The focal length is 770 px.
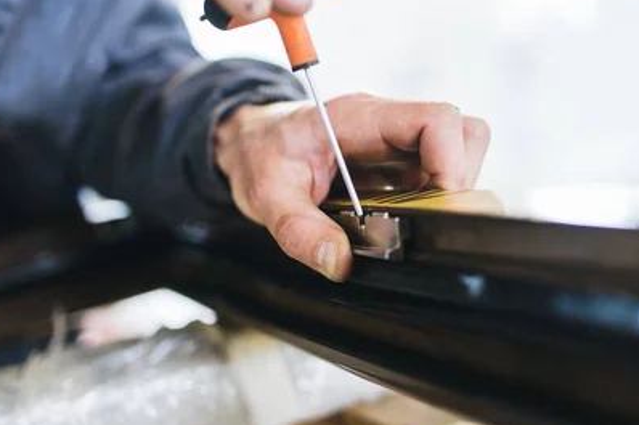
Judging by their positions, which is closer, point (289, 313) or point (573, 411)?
point (573, 411)

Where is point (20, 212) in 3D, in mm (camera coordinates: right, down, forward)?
(-327, 0, 860)

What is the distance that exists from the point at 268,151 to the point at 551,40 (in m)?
2.21

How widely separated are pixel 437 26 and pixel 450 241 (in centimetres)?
200

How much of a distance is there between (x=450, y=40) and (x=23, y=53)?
175cm

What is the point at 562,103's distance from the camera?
259cm

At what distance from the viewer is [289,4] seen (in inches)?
14.6

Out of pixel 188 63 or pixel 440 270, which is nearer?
pixel 440 270

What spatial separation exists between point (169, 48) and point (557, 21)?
2019mm

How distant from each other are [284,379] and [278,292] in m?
0.08

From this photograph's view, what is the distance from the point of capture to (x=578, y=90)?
8.61 ft

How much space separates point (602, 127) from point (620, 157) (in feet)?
0.42

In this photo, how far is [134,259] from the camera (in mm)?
720

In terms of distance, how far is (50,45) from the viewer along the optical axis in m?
0.75

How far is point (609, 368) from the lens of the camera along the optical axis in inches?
10.8

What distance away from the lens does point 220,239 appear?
62cm

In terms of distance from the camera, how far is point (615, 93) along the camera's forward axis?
8.89ft

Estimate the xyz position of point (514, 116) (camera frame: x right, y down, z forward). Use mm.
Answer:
(642, -317, 2504)

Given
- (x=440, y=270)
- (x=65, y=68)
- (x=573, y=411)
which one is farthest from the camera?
(x=65, y=68)

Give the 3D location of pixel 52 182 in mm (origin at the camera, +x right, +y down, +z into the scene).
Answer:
(-284, -32, 836)

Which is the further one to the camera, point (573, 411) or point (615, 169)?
point (615, 169)

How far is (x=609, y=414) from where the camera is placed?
268 mm

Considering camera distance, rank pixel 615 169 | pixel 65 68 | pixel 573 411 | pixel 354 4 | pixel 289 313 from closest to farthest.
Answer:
pixel 573 411 → pixel 289 313 → pixel 65 68 → pixel 354 4 → pixel 615 169
